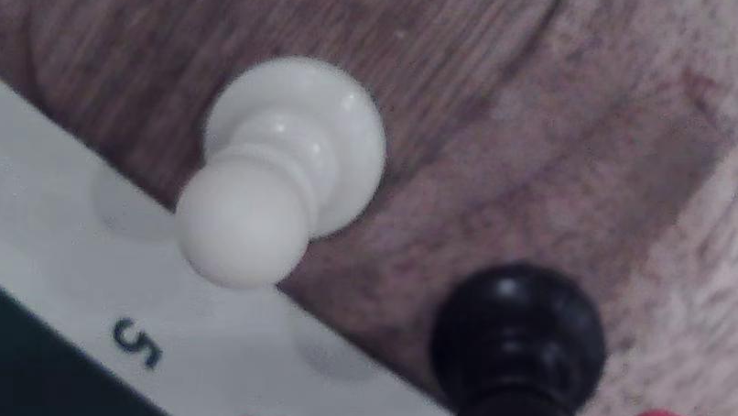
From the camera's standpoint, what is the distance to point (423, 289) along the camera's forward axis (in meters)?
0.123

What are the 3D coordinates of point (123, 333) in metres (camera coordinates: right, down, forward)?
(-0.029, 0.014, 0.127)

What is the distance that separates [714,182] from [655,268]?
1.1cm

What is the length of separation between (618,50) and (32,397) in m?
0.080

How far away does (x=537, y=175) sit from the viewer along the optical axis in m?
0.117

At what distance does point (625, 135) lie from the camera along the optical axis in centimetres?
11.5

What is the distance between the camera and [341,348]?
124mm

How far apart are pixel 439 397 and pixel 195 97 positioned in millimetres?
43

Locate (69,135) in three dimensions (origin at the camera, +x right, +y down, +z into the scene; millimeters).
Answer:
(-34, -8, 122)

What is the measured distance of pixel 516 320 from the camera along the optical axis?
0.378 ft

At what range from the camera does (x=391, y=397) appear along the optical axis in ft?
0.411

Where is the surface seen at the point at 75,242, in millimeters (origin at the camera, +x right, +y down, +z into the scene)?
(-34, 4, 125)

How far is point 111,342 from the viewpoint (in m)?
0.128

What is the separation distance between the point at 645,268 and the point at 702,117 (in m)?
0.018

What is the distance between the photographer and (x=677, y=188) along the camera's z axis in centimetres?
11.6

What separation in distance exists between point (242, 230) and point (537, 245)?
0.040 m

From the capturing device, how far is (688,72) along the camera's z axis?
0.368 feet

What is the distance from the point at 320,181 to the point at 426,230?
0.018 m
